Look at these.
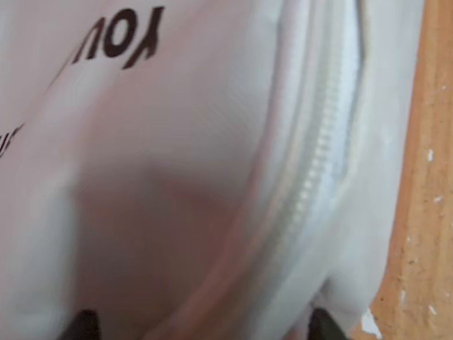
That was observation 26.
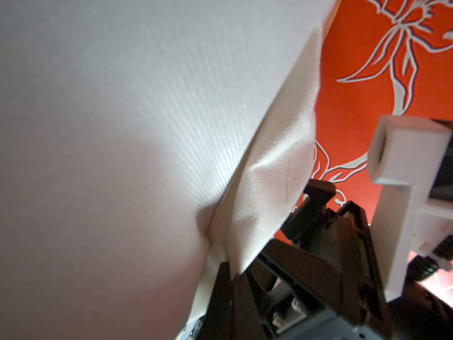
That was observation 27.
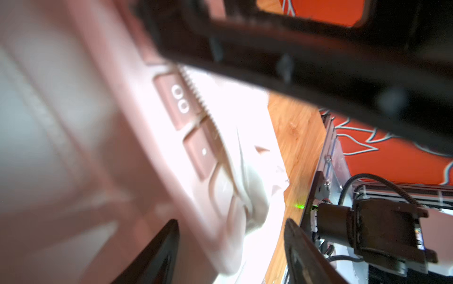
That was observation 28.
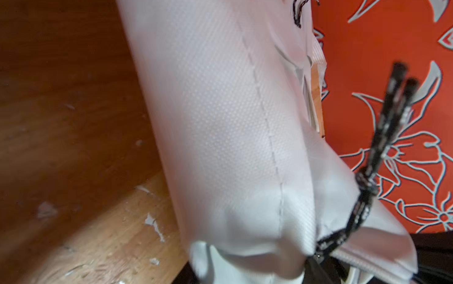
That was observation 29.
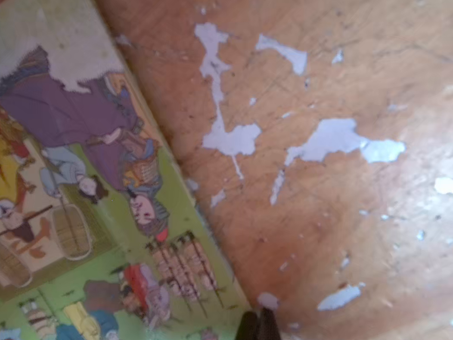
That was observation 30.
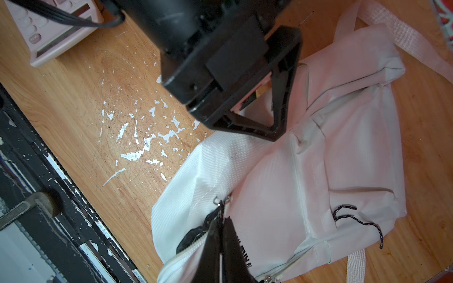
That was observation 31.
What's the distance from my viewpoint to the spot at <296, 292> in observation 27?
10 centimetres.
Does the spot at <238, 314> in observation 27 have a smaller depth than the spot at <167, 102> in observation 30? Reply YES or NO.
YES.
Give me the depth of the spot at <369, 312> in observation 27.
9 centimetres.
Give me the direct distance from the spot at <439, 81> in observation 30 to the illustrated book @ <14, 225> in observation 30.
13 centimetres.
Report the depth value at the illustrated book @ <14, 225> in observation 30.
11 centimetres.
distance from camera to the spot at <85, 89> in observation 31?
28 centimetres.
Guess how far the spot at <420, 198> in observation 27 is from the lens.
9 centimetres.
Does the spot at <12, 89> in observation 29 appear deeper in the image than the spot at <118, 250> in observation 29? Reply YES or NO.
NO.
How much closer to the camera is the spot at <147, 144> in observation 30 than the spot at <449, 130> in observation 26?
7 centimetres.
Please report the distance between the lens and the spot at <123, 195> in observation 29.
12 centimetres.
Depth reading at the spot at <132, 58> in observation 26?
11 centimetres.
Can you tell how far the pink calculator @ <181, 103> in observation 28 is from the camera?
6 centimetres.
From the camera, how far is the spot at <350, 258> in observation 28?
26 centimetres.
